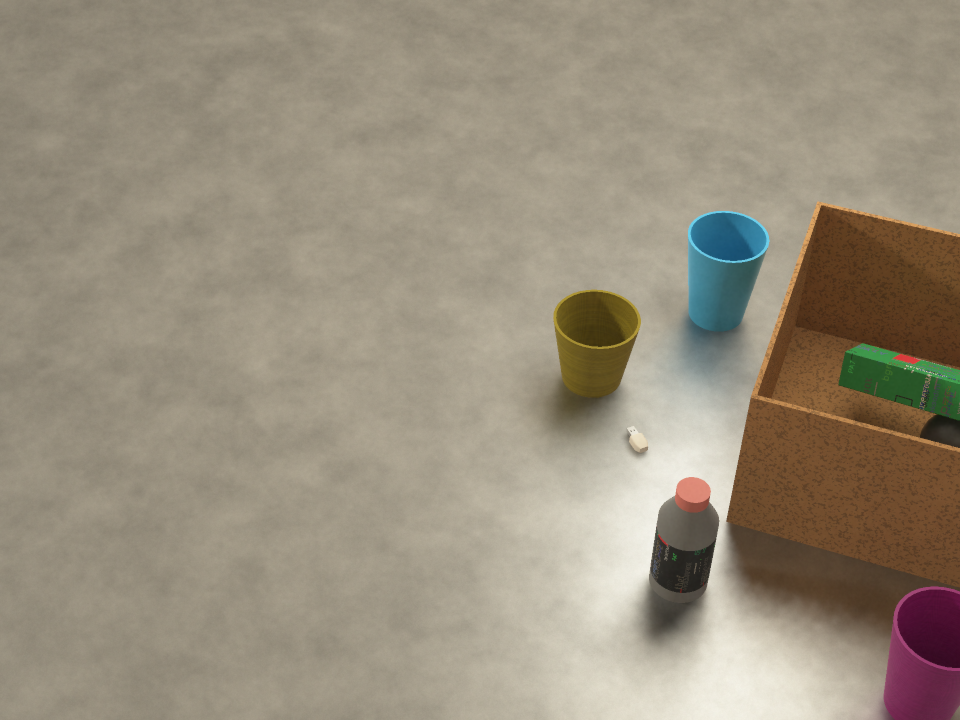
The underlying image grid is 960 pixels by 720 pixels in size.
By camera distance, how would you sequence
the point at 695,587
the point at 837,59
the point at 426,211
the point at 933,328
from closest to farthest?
the point at 695,587 < the point at 933,328 < the point at 426,211 < the point at 837,59

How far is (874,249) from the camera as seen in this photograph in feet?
5.28

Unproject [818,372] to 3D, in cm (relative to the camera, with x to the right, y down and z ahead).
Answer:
(35.7, 1.3, 166.1)

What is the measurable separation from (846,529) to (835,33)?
918mm

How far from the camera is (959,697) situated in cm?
130.9

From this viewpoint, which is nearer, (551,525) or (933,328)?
(551,525)

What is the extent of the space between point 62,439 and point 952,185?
3.546 feet

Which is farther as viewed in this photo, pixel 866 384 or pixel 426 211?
pixel 426 211

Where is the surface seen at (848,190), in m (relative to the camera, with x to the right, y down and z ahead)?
(0.442, -0.204, 1.892)

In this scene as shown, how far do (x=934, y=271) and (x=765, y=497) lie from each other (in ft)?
1.05

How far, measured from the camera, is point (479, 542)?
149.0cm

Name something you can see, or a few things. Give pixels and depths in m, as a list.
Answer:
- bottle (684, 543): 1.385 m

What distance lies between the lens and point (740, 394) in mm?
1639

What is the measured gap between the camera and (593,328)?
65.04 inches

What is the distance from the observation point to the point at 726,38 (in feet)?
6.98

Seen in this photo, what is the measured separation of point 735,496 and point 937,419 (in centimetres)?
22.3

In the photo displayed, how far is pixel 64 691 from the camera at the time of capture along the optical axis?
136.2 centimetres

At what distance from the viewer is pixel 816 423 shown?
138.9 centimetres
